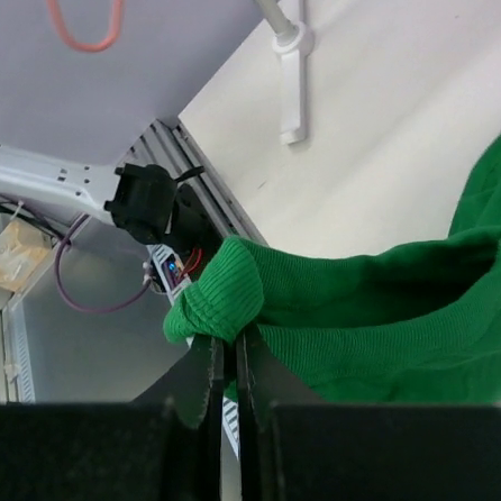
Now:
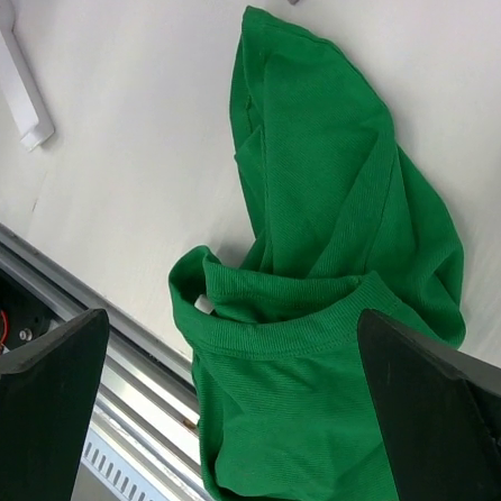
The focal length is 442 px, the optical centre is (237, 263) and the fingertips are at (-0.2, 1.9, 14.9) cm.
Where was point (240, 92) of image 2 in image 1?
[490, 158]
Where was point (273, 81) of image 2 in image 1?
out of view
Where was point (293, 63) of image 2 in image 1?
out of view
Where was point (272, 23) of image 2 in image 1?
out of view
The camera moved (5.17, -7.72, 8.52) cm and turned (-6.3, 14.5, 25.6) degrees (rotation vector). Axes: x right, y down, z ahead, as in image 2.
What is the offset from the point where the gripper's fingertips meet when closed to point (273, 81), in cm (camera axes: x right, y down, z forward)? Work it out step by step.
Match in image 1: out of view, so can't triangulate
Estimated depth ≈ 32.1 cm
Right of the camera = (x - centre x) · depth / focal length = (273 - 237) · 32.1 / 442 = 2.6 cm
Down from the camera = (y - centre y) · depth / focal length = (81 - 263) · 32.1 / 442 = -13.2 cm
From the fingertips = (right, down, depth) - fingertips = (2.6, -13.2, 32.1) - (-0.2, 1.9, 14.9) = (2.8, -15.1, 17.2) cm
Is that point where the fingertips would close? no
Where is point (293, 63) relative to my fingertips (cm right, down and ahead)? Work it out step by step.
Match in image 1: out of view, so can't triangulate
Estimated depth ≈ 32.0 cm
Right of the camera = (x - centre x) · depth / focal length = (293 - 237) · 32.0 / 442 = 4.1 cm
Down from the camera = (y - centre y) · depth / focal length = (63 - 263) · 32.0 / 442 = -14.5 cm
From the fingertips = (right, down, depth) - fingertips = (4.1, -14.5, 32.0) - (-0.2, 1.9, 14.9) = (4.3, -16.4, 17.1) cm
Is that point where the fingertips would close? no
